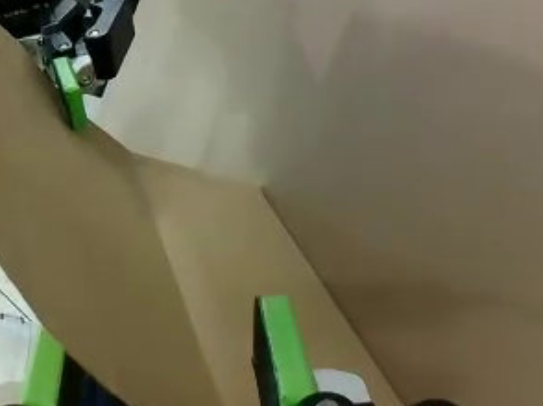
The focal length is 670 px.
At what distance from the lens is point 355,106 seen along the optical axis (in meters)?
0.339

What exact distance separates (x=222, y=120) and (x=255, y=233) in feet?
0.560

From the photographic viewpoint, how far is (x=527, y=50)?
0.239 m

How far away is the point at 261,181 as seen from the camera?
1.359 feet

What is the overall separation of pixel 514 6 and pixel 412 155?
7.9 centimetres

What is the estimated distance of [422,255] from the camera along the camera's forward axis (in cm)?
27.2

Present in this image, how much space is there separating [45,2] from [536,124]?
291mm

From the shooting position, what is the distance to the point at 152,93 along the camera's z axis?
662 mm

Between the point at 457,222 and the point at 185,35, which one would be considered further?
the point at 185,35

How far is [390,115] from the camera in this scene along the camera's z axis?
12.23 inches

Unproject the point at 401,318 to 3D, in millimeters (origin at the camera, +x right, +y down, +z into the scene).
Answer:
(55, 48, 273)

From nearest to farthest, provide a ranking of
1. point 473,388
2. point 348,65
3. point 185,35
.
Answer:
point 473,388 → point 348,65 → point 185,35

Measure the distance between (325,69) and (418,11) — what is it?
7.9 centimetres

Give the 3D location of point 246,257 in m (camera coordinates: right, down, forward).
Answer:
(-0.011, 0.025, 0.309)

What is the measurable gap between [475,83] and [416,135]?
0.039m

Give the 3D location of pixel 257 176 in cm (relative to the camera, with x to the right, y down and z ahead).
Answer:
(-0.8, -1.7, 41.9)

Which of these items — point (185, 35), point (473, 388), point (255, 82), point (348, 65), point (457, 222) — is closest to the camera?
point (473, 388)

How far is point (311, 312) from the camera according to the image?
0.292 metres

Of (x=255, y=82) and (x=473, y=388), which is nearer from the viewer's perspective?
(x=473, y=388)

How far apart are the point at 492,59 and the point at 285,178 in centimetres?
16.0

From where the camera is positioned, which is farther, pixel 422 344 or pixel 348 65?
pixel 348 65

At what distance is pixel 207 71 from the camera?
21.27 inches

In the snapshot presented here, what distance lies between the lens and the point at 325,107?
1.195 feet
